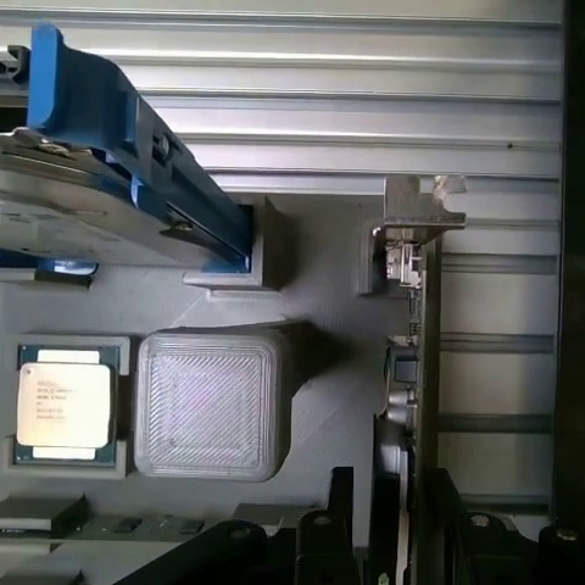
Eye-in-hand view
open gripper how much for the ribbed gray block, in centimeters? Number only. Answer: 3
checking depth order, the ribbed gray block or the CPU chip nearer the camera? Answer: ribbed gray block
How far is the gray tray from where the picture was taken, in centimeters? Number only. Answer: 23
